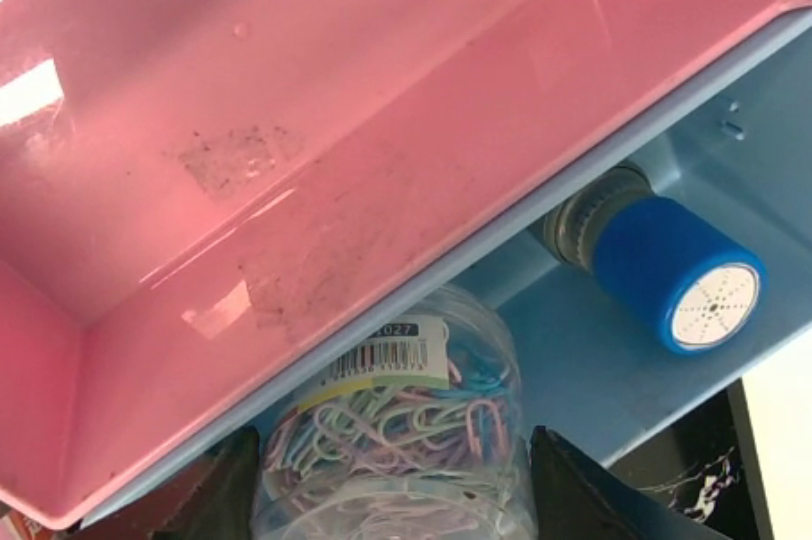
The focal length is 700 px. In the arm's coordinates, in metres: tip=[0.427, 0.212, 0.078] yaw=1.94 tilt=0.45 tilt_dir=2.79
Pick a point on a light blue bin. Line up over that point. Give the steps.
Light blue bin: at (773, 142)
Going straight down, the gripper lands at: (395, 445)
Error right in the image ≈ 0.093 m
Error up in the image ≈ 0.053 m
Image right, in the arm's axes = (cos(yaw), sin(yaw)) = (cos(1.94), sin(1.94)) = (-0.361, 0.933)
Image up, in the arm's axes = (-sin(yaw), cos(yaw)) = (-0.933, -0.361)
Move = error right × image right + error up × image up = 0.093 × (-0.361, 0.933) + 0.053 × (-0.933, -0.361) = (-0.083, 0.068) m
New position = tip + move = (0.427, 0.212) + (-0.083, 0.068) = (0.344, 0.280) m
Distance to move = √((-0.083)² + 0.068²) = 0.107 m
Lined up to begin with (within 0.02 m)? 0.107 ≥ 0.02, so no
